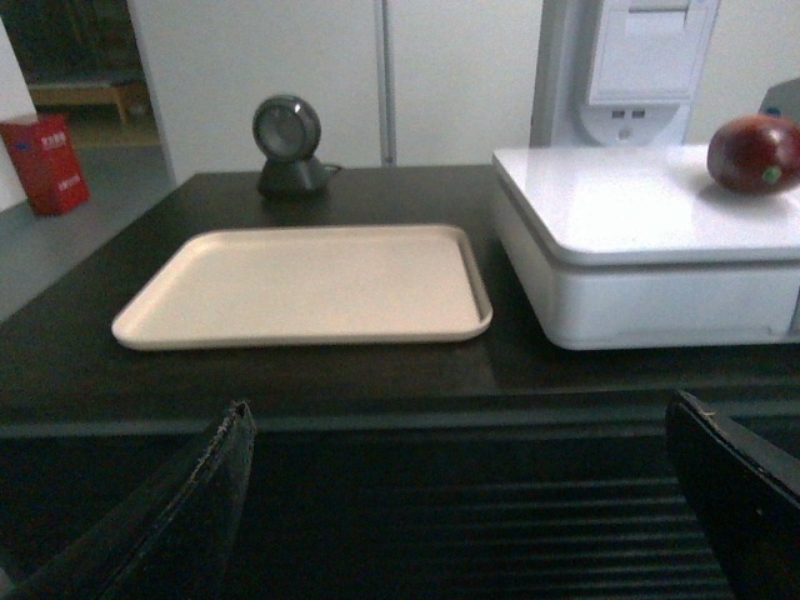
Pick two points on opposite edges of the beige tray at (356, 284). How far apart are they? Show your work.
True size ~ 30.6 cm
Endpoints: (140, 291), (480, 281)
Apparent size = sqrt((480 - 140)**2 + (291 - 281)**2) = 340 px
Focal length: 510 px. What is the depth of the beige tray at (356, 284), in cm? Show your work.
Distance from the camera = focal length * true size / apparent size = 510 * 30.6 / 340 = 45.9 cm
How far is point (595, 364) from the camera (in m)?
0.36
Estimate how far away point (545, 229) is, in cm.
35.4
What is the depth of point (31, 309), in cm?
45.3
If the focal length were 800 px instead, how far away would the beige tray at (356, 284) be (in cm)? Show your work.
Distance from the camera = focal length * true size / apparent size = 800 * 30.6 / 340 = 72.0 cm
